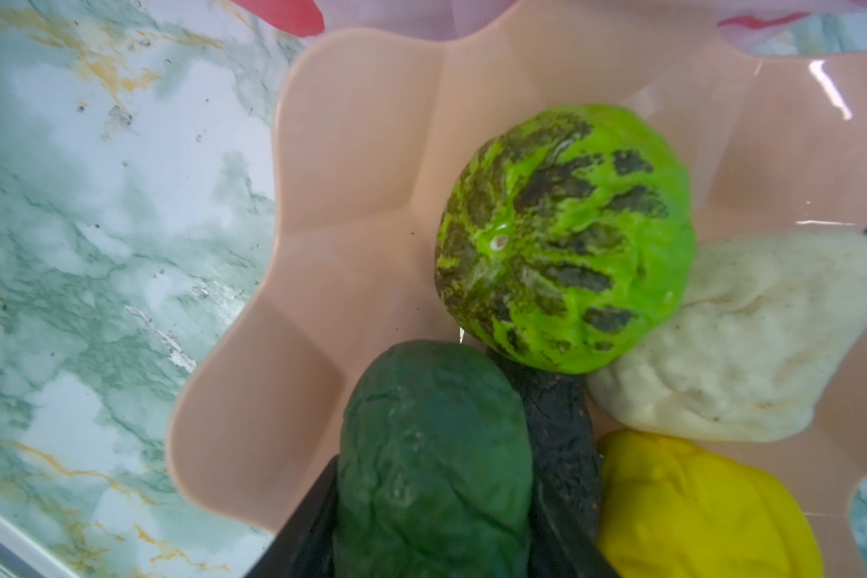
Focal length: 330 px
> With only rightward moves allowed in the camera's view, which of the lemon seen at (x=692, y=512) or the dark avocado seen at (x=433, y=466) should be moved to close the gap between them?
The dark avocado.
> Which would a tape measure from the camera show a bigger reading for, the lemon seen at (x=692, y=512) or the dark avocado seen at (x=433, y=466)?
The lemon.
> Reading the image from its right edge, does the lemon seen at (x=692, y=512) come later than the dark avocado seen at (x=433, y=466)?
No.
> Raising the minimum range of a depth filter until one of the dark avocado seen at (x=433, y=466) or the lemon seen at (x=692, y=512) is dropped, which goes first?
The dark avocado.
